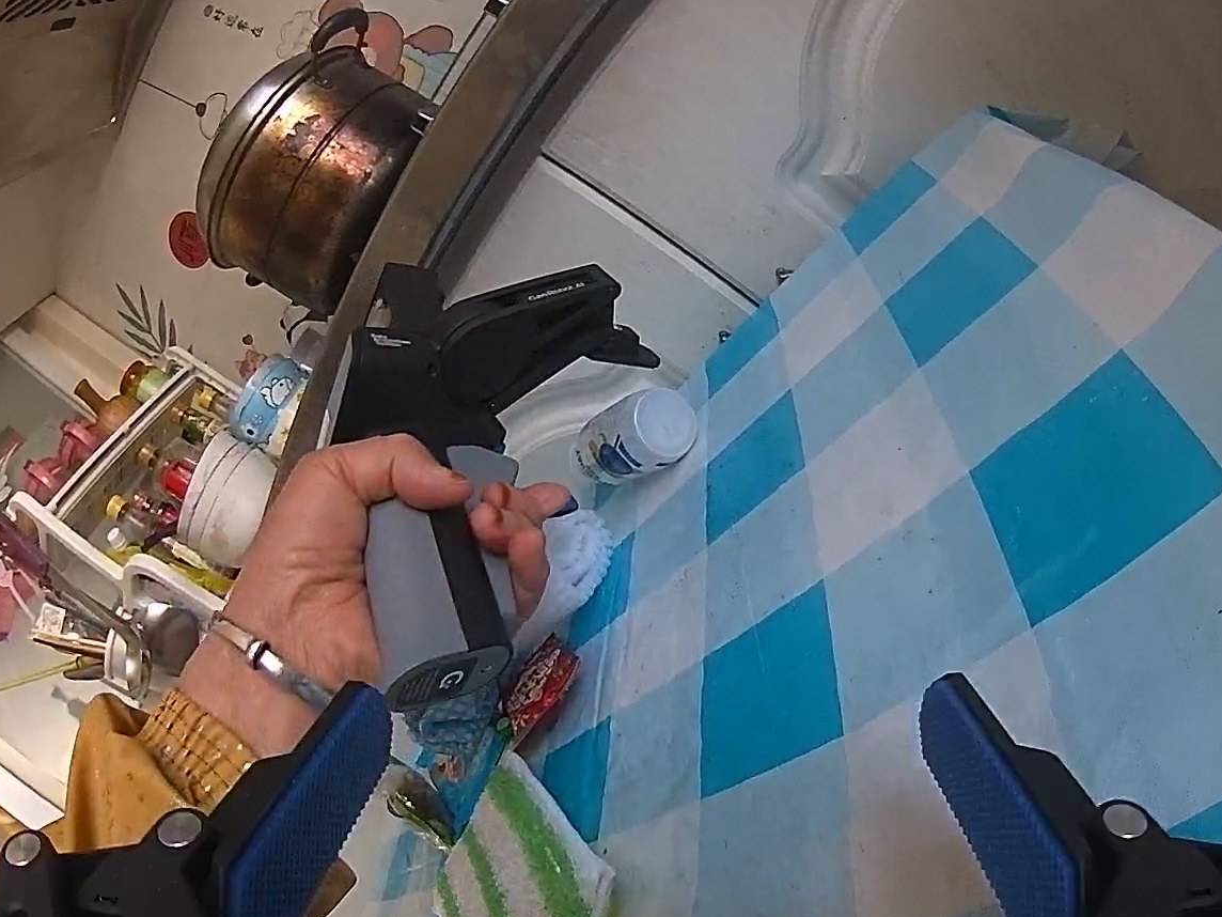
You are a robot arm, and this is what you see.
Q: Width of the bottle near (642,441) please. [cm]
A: 4.0 cm
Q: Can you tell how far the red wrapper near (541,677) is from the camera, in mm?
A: 300 mm
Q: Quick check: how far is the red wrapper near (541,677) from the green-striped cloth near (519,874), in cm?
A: 10.8 cm
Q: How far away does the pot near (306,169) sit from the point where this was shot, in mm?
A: 466 mm
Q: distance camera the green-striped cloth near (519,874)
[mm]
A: 205 mm
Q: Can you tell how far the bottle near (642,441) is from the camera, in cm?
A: 32.2 cm
